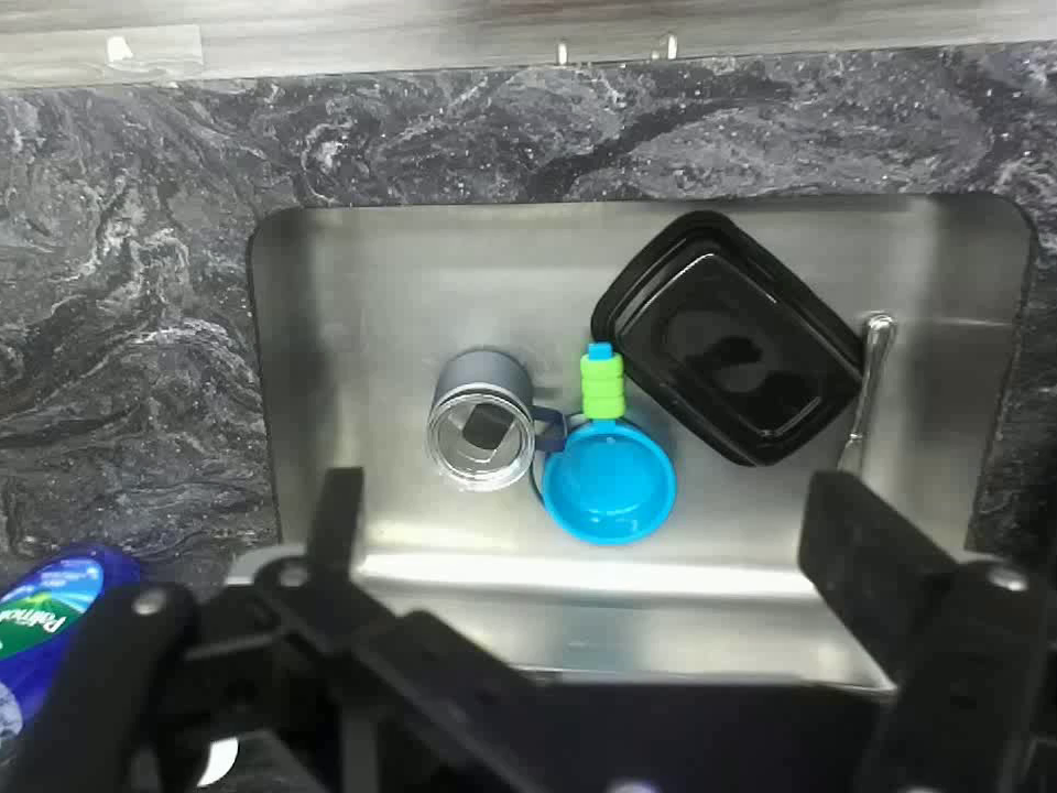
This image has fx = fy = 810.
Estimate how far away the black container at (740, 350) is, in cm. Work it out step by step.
Actual size ≈ 21.2 cm
Edge pixels: (635, 256), (824, 427)
Size in pixels = √((824 − 635)² + (427 − 256)²) = 255 px
Depth = focal length × actual size ÷ size in pixels = 810 × 21.2 ÷ 255 = 67.3 cm
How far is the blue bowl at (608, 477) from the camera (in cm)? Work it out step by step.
Actual size ≈ 11.6 cm
Edge pixels: (566, 441), (654, 530)
Size in pixels = √((654 − 566)² + (530 − 441)²) = 125 px
Depth = focal length × actual size ÷ size in pixels = 810 × 11.6 ÷ 125 = 75.2 cm
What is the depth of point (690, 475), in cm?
77.2
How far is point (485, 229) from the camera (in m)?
0.689
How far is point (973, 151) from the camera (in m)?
0.501
